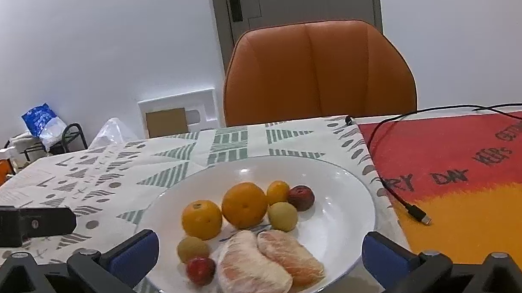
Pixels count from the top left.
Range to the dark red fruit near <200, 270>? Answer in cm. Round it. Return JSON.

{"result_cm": 23}

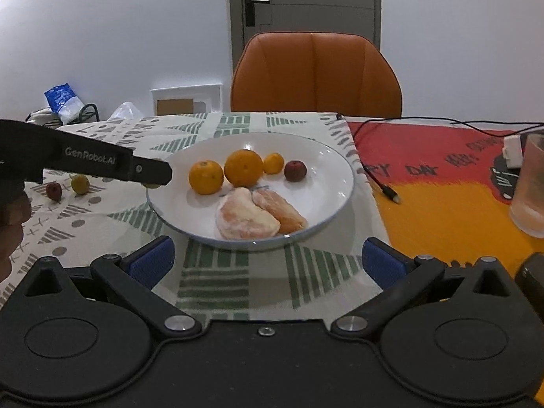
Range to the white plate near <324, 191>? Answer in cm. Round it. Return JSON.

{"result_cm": 30}

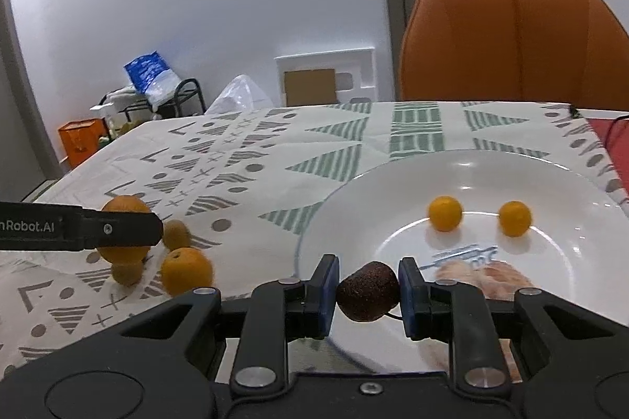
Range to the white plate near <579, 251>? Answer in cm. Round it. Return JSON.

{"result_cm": 22}

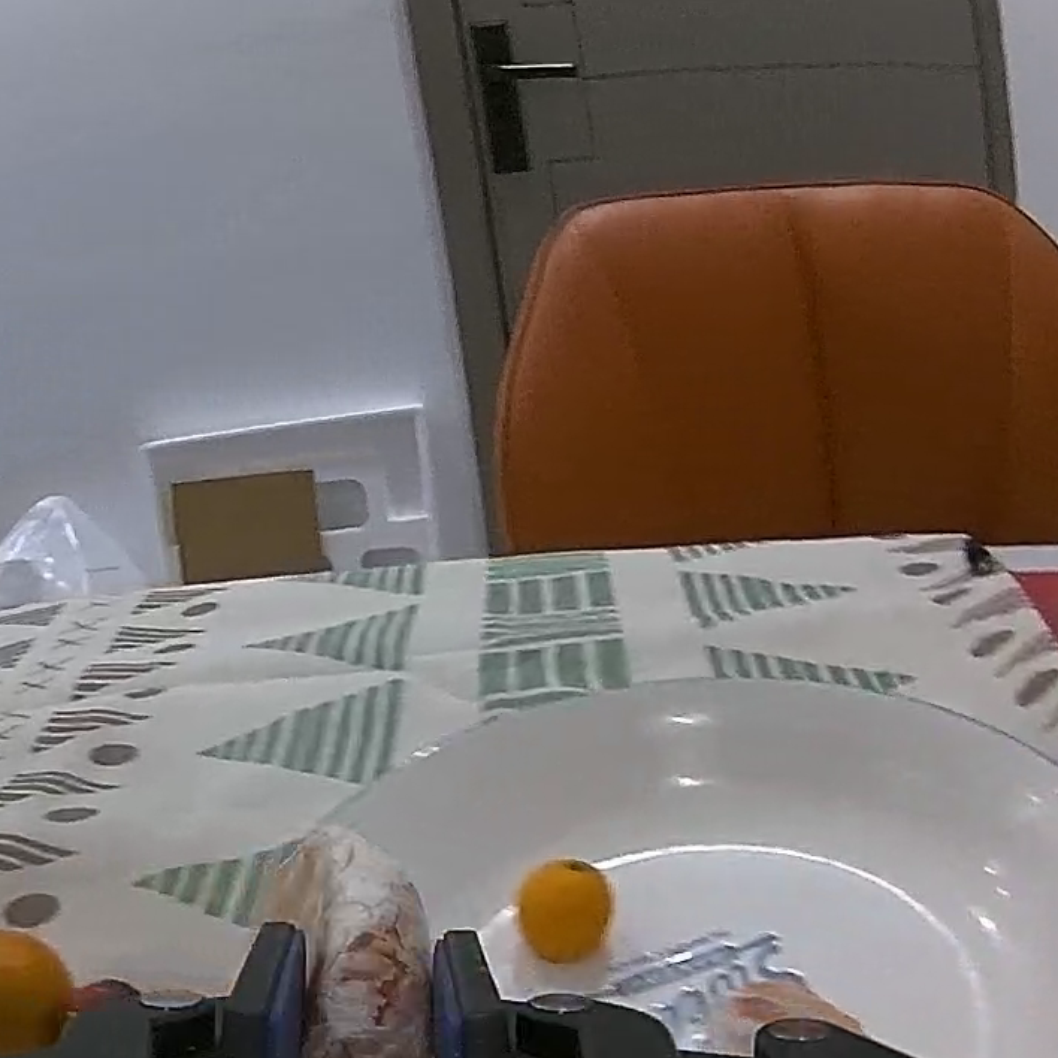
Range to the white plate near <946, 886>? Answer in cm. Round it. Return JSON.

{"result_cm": 25}

